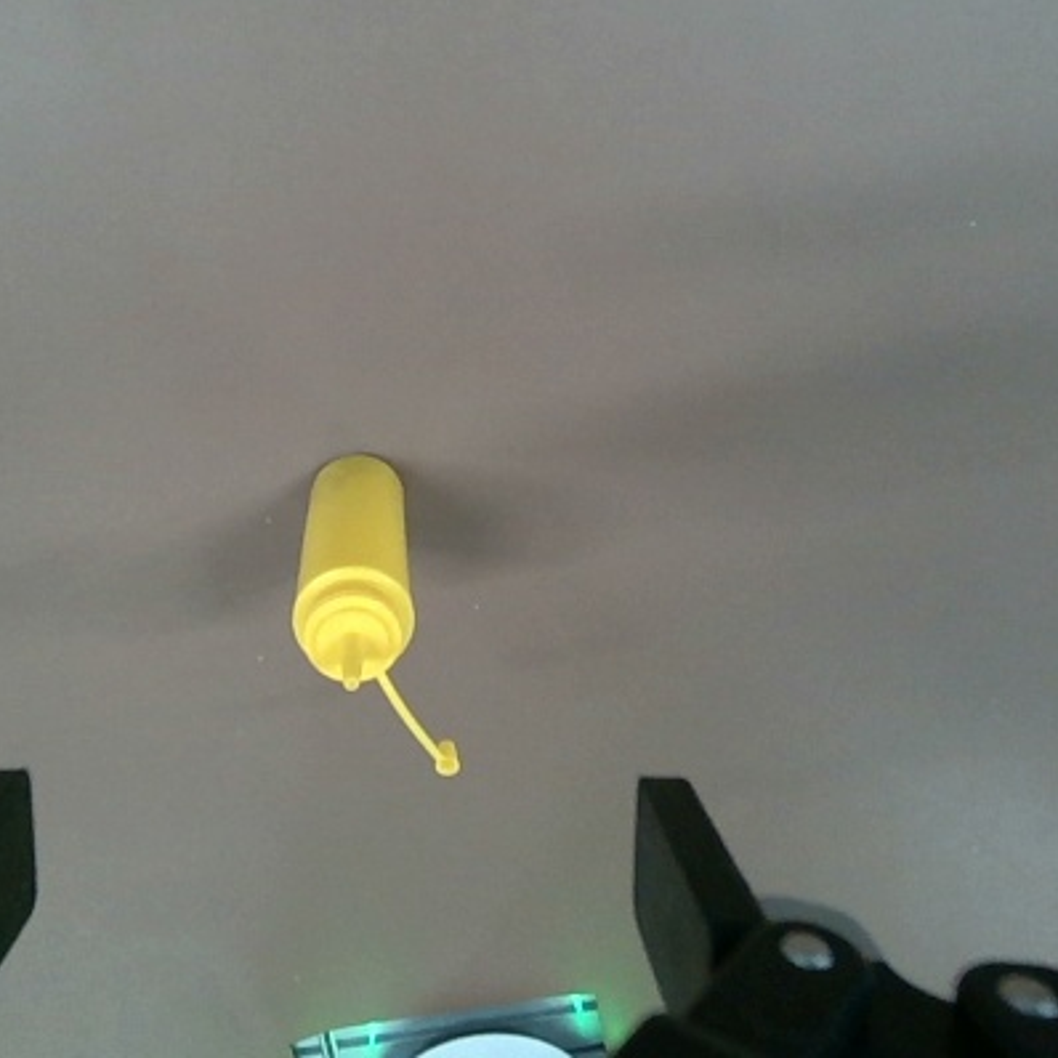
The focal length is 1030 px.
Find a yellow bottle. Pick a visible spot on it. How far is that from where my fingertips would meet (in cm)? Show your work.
Where the fingertips would meet: pixel (342, 798), depth ≈ 16.4 cm
Yellow bottle: pixel (354, 612), depth ≈ 39.4 cm
Forward = object depth - fingertip depth = 39.4 - 16.4 = 23.0 cm
Right of the fingertips ≈ -1.0 cm
Down from the fingertips ≈ 1.2 cm
Straight-line distance = √(forward² + right² + down²) = √(23.0² + (-1.0)² + 1.2²) = 23.1 cm
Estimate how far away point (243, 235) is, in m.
0.488
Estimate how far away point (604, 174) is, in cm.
48.4
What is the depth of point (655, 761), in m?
0.597
